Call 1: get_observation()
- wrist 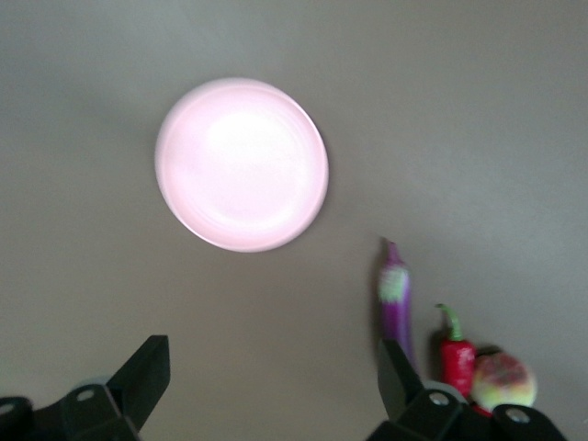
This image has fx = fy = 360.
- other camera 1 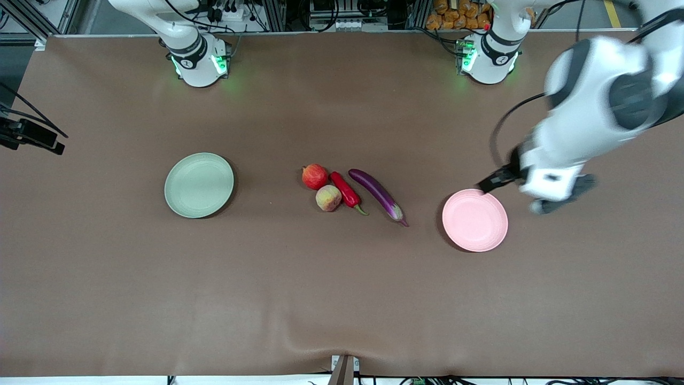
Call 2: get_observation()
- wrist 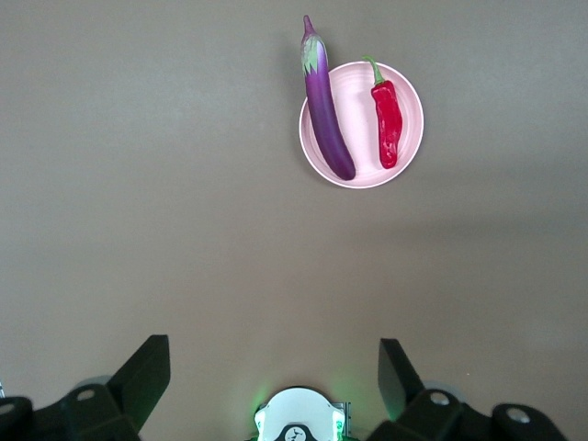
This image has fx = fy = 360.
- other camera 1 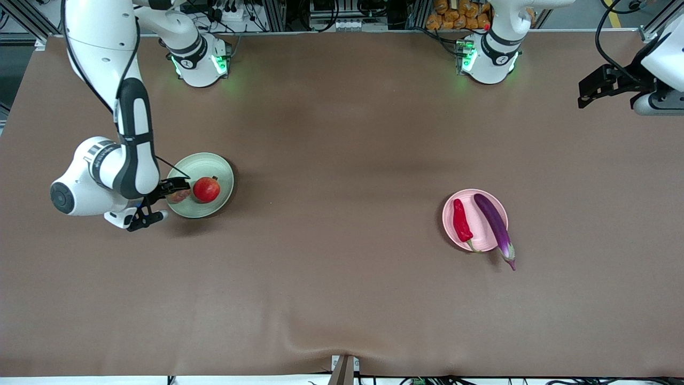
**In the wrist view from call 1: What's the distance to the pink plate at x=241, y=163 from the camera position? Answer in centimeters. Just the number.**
43.2

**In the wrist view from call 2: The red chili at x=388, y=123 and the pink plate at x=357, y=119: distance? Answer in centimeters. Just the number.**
5.4

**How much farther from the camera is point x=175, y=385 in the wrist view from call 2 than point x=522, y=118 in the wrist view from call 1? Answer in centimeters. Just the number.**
32.7

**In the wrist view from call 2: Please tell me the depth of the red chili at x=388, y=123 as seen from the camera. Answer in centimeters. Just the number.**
55.4

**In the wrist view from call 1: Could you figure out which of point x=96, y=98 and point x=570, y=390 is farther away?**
point x=570, y=390

